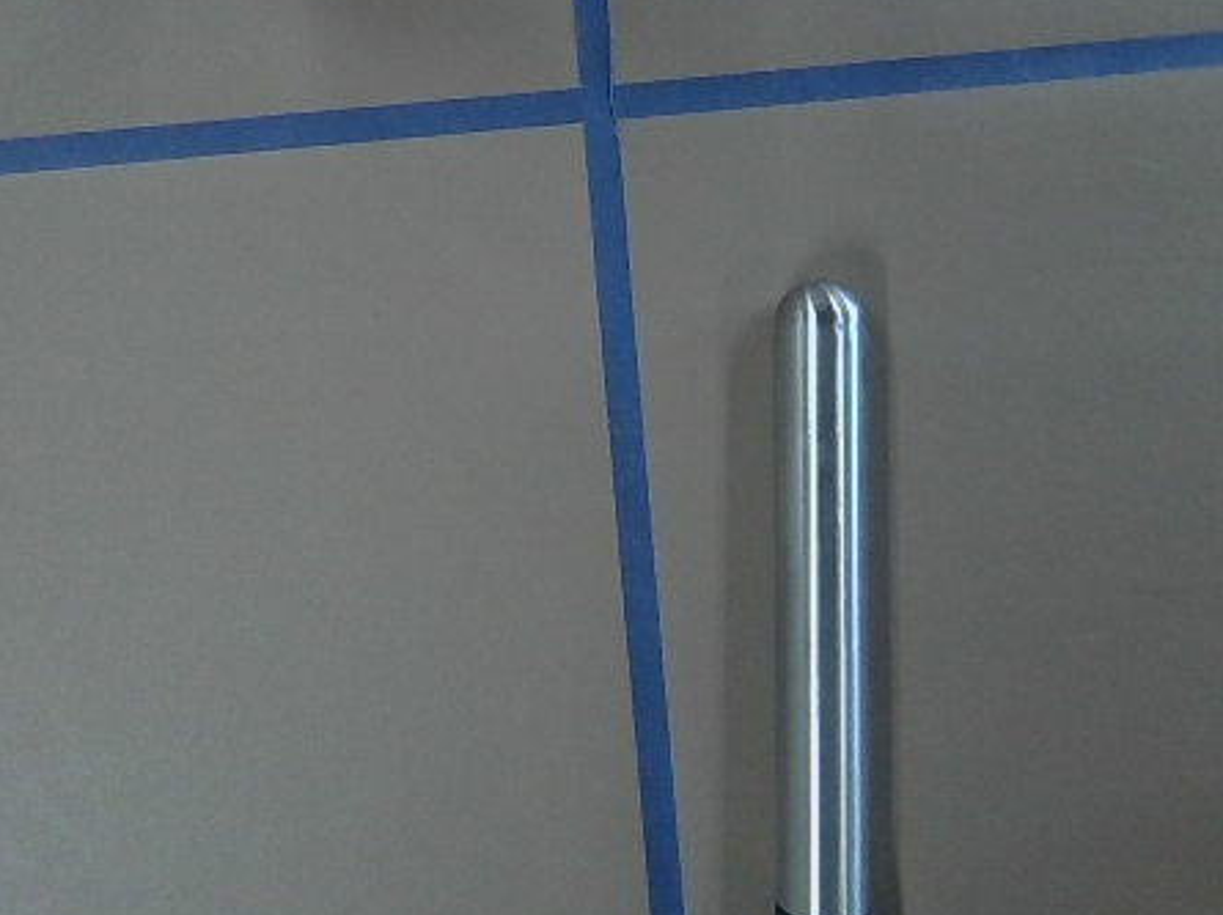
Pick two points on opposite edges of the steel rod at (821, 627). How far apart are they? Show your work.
True size ~ 2.4 cm
Opposite edges: (779, 627), (869, 627)
Size in the image = 869 - 779 = 90 px
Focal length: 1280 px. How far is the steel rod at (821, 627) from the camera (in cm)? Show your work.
Distance from the camera = focal length * true size / size in the image = 1280 * 2.4 / 90 = 34.1 cm
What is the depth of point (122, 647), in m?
0.367
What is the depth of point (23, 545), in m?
0.366
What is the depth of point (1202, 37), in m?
0.357
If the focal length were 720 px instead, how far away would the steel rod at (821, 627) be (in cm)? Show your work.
Distance from the camera = focal length * true size / size in the image = 720 * 2.4 / 90 = 19.2 cm
